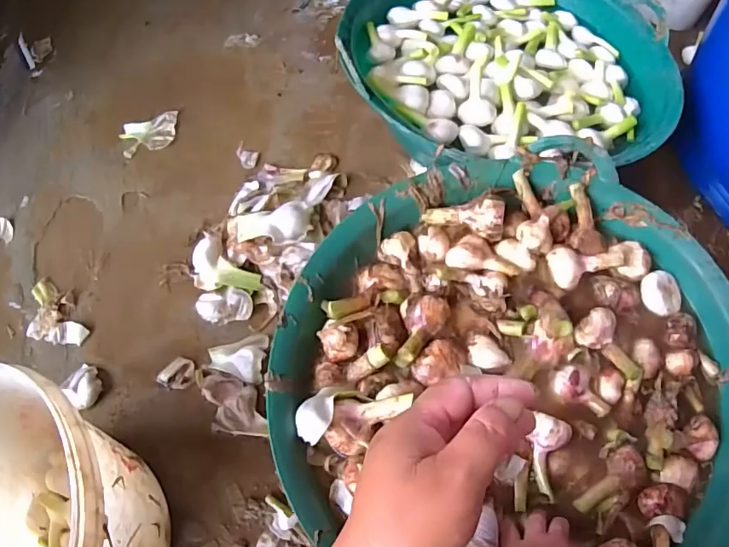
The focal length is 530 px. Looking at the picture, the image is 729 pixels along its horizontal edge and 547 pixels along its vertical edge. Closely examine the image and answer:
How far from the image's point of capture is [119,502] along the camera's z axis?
0.461m

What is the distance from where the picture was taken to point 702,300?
55.6 cm

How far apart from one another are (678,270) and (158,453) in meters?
0.720

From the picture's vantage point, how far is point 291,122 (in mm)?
908

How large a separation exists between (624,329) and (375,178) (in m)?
0.457

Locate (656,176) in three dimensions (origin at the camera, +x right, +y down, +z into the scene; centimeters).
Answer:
(53.6, -19.4, 87.2)

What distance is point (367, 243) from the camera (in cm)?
60.3

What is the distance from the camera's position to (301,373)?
0.533 metres

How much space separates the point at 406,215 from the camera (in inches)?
24.11

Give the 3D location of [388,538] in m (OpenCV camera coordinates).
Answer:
(0.005, 0.101, 0.186)

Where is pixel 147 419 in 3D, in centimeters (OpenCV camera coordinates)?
(-30.7, 18.8, 66.6)

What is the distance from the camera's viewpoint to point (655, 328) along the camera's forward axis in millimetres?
567

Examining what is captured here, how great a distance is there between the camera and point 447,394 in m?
0.234

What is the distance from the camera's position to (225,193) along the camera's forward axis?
0.839m
